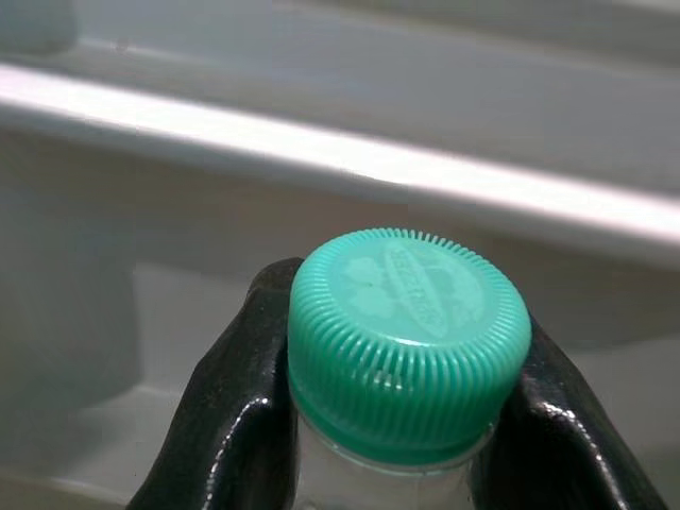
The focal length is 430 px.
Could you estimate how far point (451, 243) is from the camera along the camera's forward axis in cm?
7.5

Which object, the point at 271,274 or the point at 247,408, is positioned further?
the point at 271,274

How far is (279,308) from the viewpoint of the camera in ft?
0.225

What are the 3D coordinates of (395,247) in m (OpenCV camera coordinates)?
(0.009, -0.001, 0.071)

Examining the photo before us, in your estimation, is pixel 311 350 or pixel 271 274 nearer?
pixel 311 350

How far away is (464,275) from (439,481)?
0.031m

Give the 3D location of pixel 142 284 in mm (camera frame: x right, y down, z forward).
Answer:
(-97, 16, 207)

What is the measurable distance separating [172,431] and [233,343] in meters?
0.014

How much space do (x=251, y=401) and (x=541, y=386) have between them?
0.134ft

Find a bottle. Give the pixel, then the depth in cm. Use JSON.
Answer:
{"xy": [404, 351], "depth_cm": 5.4}

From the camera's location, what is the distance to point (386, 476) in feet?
0.198

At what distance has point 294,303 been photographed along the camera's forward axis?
0.061m

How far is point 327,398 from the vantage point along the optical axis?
0.057 meters

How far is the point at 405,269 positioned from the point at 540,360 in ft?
0.080

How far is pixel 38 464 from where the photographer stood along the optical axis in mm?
214

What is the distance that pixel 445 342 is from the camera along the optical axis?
0.056 m

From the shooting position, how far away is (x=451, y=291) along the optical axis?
64 mm
